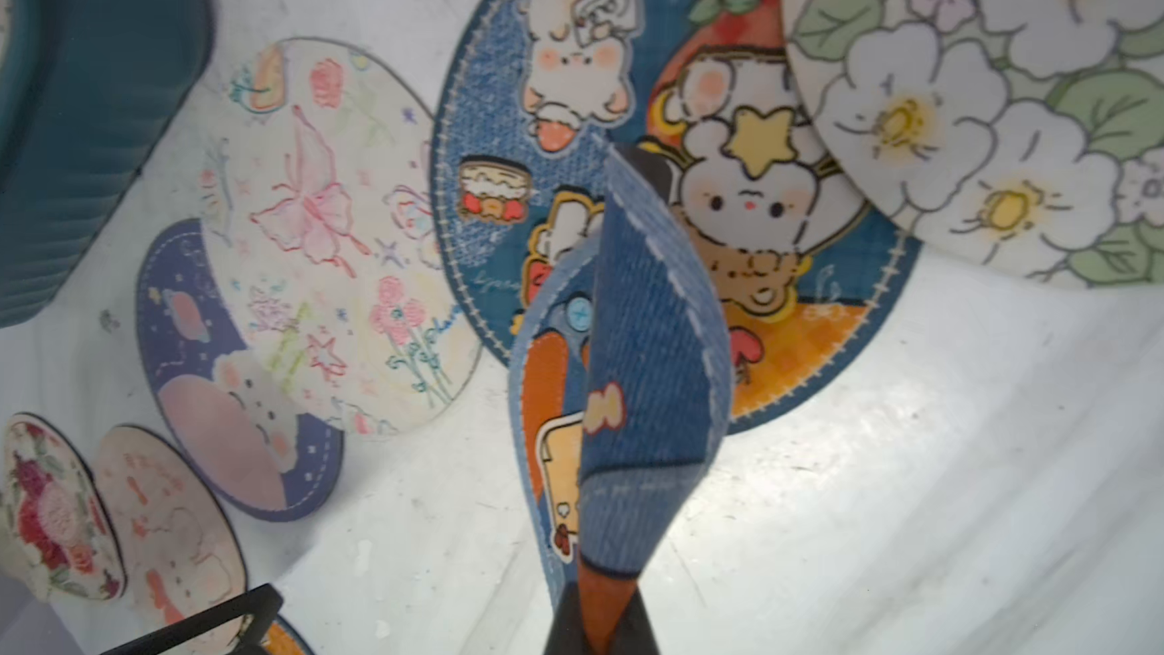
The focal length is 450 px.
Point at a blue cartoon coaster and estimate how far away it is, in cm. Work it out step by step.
Position in the image: (262, 452)
Edge pixels: (143, 265), (308, 512)
Apparent span = sqrt((308 - 143)**2 + (512 - 265)**2) = 297 px
True span ~ 18.1 cm
Depth = focal length * true span / apparent span = 450 * 18.1 / 297 = 27.4 cm
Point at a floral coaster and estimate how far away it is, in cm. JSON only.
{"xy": [1025, 98], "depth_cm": 12.6}
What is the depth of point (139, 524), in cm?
36.8
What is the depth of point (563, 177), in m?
0.177
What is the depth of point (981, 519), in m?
0.155
